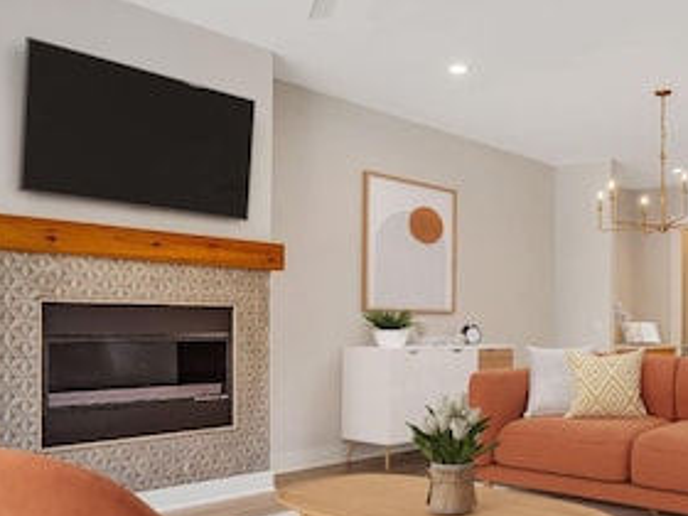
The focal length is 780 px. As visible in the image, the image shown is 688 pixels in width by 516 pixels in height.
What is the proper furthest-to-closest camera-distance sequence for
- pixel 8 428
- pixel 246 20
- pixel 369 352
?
pixel 369 352 > pixel 246 20 > pixel 8 428

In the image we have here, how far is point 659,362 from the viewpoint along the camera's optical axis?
453 centimetres

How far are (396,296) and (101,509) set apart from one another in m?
5.34

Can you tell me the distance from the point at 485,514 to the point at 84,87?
3002 millimetres

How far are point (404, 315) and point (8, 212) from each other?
119 inches

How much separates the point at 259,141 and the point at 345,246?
4.23 feet

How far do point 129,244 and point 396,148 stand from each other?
2.77m

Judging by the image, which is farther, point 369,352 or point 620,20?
point 369,352

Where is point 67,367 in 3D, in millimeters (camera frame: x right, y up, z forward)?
(-1444, -594, 4253)

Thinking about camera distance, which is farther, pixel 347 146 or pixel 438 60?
pixel 347 146

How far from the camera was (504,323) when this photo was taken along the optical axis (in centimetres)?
728

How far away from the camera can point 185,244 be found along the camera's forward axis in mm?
4617

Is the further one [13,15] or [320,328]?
[320,328]

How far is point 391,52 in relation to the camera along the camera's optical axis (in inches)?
200

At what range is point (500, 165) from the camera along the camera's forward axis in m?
7.43

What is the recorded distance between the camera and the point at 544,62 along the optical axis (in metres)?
5.14

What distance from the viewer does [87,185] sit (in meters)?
4.26

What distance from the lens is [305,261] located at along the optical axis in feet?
18.9

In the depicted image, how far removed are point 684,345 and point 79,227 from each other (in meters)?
7.38

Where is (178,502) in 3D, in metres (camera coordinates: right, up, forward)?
(-0.95, -1.42, 4.49)

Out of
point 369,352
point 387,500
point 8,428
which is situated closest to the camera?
point 387,500

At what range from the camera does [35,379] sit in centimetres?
403

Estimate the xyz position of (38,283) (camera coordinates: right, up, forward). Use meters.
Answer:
(-1.51, -0.15, 4.09)
